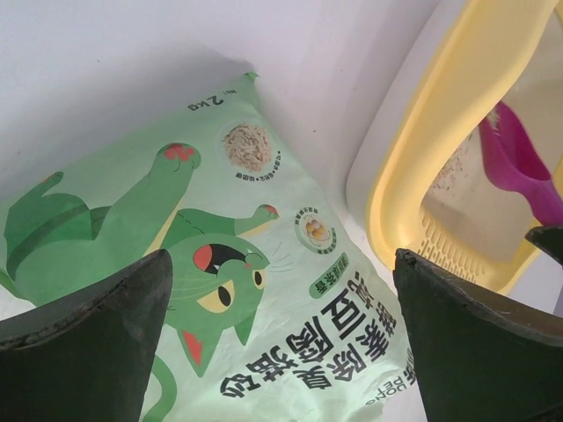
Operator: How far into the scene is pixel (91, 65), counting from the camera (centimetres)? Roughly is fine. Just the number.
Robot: 28
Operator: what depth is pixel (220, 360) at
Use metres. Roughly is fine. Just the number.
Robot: 0.24
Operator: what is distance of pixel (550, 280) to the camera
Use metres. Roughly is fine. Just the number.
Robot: 0.72
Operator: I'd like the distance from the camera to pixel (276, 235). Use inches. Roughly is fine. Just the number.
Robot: 10
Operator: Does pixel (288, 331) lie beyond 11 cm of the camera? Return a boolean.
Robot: True
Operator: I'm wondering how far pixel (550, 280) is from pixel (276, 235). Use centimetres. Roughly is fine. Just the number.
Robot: 71
